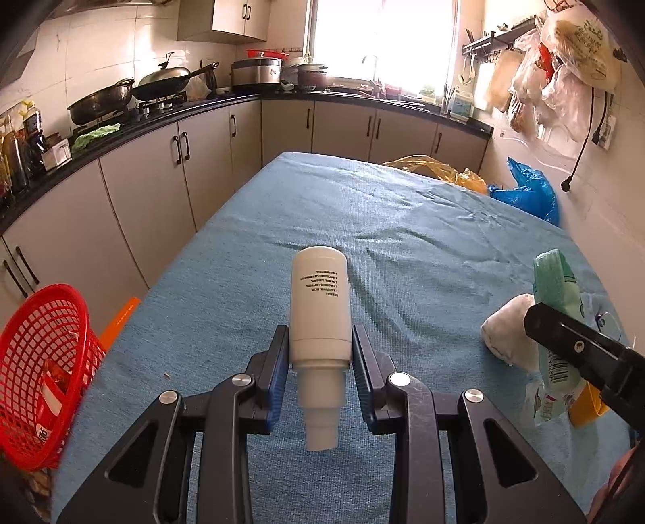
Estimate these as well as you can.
how far away is the point at <338, 94> from the white bottle seen at <320, 306>
(Unit: inches)
=> My estimate is 59.5 in.
Between the white bottle seen at <320, 306> and the point at <415, 331>, what's closest to the camera?
=> That's the white bottle seen at <320, 306>.
What is the true 3D distance from the point at <215, 294> to the point at <415, 229>? (Unit: inches)
=> roughly 9.0 in
What depth does the camera see the point at <415, 229> at? (Unit: inches)
=> That's 11.0 in.
Answer this for the image: the point at <362, 241> closer to the camera than the point at <215, 294>? True or false?
=> false
Is the point at <338, 94> further back in the scene than the point at <404, 443>? True or false?
=> true
Tell me how far it is between the point at <197, 299> and the point at <404, 443>. (Unit: inches)
=> About 6.8 in, straight-line.
At what distance from the camera does the point at <197, 299> appear? (Unit: inches)
=> Its depth is about 6.9 in.
